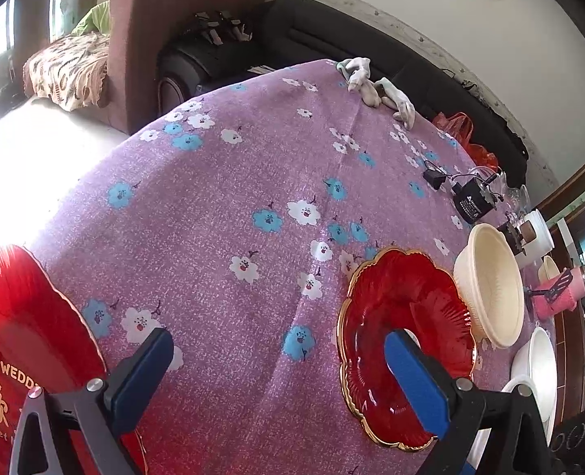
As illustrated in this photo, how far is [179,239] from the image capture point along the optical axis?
15.7cm

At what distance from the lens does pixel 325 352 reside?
0.155 metres

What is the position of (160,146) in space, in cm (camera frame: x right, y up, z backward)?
(-10.9, 7.9, -18.1)

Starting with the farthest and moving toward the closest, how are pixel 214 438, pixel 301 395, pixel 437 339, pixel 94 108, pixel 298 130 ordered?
pixel 94 108
pixel 298 130
pixel 437 339
pixel 301 395
pixel 214 438

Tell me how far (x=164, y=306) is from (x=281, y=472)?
13.0cm

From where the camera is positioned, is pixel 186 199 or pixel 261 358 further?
pixel 186 199

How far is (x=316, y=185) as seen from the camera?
0.228 meters

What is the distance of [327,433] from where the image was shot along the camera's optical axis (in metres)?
0.127

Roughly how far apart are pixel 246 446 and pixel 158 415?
2.16 inches

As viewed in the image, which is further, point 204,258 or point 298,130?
point 298,130

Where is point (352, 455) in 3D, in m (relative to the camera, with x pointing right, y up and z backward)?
(0.045, -0.150, -0.121)

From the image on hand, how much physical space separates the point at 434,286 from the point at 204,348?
19.7cm

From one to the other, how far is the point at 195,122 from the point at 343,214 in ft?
0.534

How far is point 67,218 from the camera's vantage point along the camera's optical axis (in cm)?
12.6

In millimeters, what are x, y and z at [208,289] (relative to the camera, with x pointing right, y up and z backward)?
(-53, -32, -150)

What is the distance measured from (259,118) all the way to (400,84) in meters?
1.186

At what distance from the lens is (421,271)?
0.653 feet

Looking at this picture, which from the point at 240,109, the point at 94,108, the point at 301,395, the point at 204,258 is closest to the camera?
the point at 301,395

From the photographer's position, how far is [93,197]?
140mm

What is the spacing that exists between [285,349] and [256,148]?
172 millimetres

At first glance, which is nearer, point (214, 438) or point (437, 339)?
point (214, 438)

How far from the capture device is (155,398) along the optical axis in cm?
10.5

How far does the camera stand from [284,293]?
167mm
